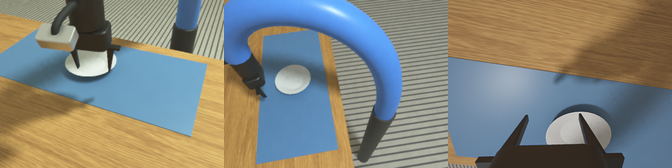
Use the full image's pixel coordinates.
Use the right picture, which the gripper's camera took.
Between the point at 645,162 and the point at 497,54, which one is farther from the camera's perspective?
the point at 645,162

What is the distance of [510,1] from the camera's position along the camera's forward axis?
0.176 m

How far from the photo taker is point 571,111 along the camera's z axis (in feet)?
0.839

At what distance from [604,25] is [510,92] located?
222 mm

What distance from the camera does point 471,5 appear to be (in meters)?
0.178

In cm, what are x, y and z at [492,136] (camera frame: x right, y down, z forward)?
(-17.3, 13.4, 28.6)

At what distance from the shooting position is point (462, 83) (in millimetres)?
229

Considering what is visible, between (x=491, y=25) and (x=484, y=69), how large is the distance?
0.270 ft

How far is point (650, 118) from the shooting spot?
0.866 ft

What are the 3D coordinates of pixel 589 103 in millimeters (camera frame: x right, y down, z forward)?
(66, 45, 248)

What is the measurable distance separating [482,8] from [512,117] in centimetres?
21.7

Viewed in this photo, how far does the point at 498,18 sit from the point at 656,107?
366mm

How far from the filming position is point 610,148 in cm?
30.4

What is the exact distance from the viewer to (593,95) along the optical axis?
0.785ft

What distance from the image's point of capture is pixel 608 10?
0.592 feet

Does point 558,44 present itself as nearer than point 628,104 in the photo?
Yes

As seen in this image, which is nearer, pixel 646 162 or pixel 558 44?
pixel 558 44
